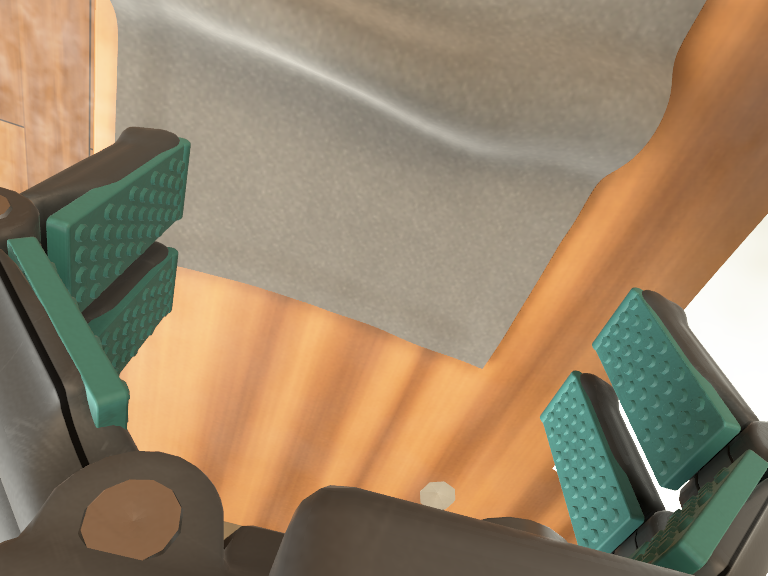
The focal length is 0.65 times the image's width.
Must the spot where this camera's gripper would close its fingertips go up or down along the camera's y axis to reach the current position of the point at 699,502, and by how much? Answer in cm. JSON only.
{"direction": "down", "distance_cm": 3.0}

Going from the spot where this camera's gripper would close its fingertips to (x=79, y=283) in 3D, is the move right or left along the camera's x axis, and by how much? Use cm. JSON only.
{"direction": "left", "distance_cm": 5.4}

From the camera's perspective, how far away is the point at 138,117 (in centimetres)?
18.9

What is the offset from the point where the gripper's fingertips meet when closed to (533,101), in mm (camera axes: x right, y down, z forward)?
(45, -61, 25)

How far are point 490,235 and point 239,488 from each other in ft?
0.736

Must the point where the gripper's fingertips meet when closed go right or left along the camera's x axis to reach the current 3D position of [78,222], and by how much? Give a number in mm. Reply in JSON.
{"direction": "left", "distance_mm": 50}

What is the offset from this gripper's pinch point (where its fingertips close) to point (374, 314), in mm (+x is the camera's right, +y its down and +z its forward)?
(-6, 9, 94)

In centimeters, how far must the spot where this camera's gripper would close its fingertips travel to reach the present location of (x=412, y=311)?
9.3

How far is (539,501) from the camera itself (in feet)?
0.991

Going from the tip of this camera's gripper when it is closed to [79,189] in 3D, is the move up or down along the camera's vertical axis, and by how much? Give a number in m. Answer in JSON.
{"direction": "up", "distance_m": 0.019}

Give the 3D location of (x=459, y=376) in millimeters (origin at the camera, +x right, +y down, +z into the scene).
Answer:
(38, 44, 254)

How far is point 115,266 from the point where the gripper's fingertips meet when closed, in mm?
66

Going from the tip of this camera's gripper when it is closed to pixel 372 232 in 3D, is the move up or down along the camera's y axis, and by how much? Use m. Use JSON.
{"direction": "up", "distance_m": 0.025}

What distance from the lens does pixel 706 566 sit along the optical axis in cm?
6.5

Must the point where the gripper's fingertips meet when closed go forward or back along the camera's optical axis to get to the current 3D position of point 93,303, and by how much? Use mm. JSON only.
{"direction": "back", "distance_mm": 30}

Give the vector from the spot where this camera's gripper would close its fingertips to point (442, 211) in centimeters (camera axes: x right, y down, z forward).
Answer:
(2.1, -3.3, 6.6)

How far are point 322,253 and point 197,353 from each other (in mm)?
92

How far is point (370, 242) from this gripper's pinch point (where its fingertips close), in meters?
0.079

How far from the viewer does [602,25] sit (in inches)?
6.44

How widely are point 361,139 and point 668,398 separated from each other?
0.133 meters
